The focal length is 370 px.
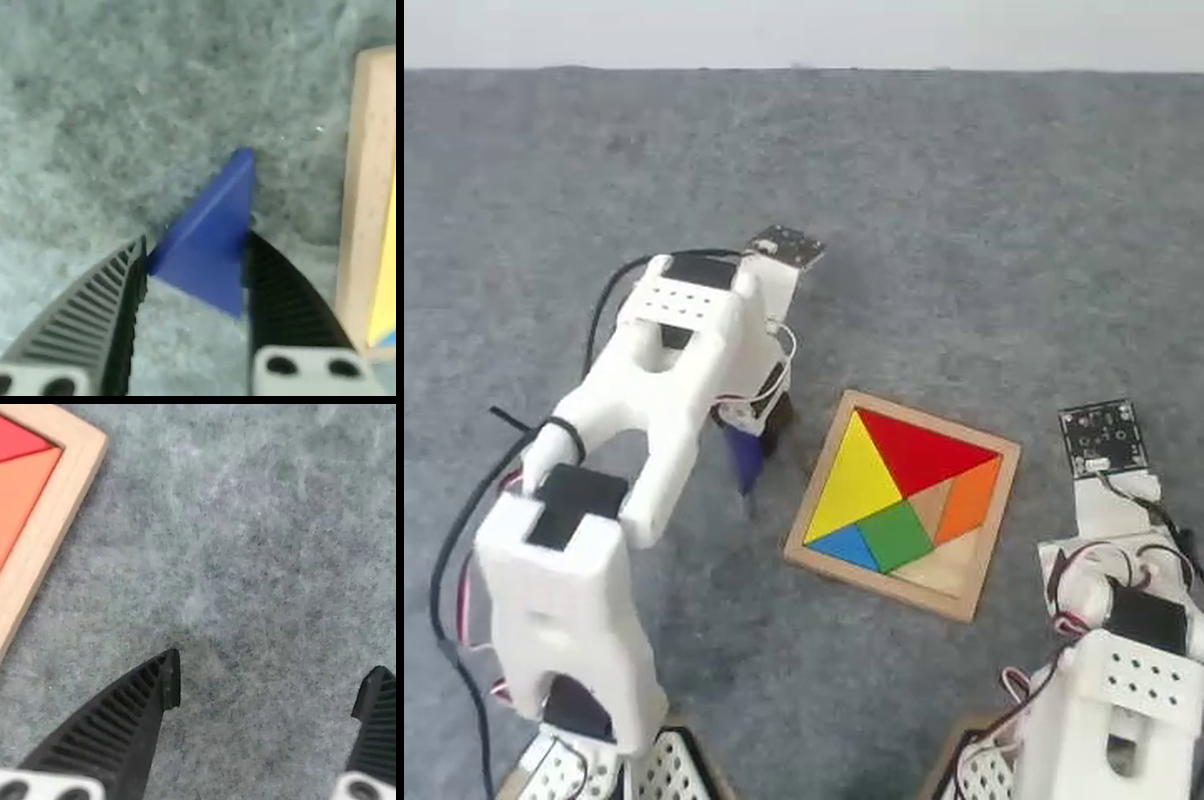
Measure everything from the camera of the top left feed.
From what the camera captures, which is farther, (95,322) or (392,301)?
(392,301)

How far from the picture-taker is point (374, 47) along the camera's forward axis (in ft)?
0.349

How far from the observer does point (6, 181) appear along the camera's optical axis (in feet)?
0.405

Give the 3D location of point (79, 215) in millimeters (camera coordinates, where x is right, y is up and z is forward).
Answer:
(-43, -6, 132)

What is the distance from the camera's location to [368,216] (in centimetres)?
12.7

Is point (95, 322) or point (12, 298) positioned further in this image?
point (12, 298)

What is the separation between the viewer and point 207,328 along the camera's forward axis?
0.511 ft

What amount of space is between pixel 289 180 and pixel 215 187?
0.089 ft

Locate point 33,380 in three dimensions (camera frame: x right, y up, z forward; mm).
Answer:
(-31, -34, 70)

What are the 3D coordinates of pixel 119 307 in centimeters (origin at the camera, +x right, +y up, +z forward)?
(-2.0, -2.7, 9.3)

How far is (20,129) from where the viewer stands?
11.4cm

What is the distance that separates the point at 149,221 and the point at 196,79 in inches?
2.10

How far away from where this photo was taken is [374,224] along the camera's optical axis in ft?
0.423

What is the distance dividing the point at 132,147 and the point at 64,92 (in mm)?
26

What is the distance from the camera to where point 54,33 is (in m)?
0.099

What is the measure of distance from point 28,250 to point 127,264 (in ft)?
0.176

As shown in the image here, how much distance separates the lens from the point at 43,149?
0.118 metres

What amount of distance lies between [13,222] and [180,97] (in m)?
0.075

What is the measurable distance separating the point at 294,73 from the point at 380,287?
3.48 inches

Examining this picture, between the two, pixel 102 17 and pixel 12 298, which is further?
pixel 12 298

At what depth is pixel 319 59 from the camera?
10.8cm
